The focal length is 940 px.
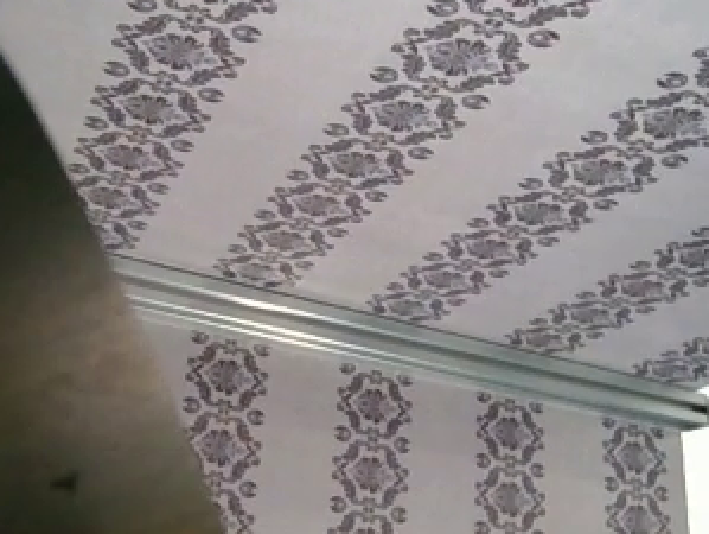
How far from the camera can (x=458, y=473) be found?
831 millimetres

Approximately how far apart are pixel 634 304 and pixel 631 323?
0.040 m

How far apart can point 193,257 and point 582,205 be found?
290mm

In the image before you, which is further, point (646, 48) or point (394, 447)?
point (394, 447)

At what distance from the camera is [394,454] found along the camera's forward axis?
0.810 metres

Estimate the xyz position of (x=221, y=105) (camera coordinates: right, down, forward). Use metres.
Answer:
(-0.079, -0.094, 0.550)

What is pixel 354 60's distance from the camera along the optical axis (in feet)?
1.669

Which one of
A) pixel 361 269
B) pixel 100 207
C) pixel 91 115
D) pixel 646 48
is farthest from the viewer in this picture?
pixel 361 269

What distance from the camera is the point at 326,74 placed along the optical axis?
0.522 metres

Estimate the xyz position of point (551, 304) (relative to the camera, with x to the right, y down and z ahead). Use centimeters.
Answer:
(15.6, 3.2, 79.1)

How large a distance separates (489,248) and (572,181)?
3.92 inches

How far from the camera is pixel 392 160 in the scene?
23.58 inches

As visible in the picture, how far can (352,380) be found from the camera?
817 millimetres

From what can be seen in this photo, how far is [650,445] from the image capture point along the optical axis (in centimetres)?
93.7

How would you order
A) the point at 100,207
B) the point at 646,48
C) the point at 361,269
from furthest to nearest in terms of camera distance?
the point at 361,269 → the point at 100,207 → the point at 646,48

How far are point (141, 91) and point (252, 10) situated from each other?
0.326 ft

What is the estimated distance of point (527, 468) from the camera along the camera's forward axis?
0.865 meters

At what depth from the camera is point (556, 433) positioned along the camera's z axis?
2.926 ft

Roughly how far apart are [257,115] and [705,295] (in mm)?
399

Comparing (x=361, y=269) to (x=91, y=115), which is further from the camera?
(x=361, y=269)

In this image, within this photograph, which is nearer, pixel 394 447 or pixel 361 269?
pixel 361 269

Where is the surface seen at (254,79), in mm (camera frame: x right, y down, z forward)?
(-56, -104, 525)

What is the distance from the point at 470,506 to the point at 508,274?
21.9 cm
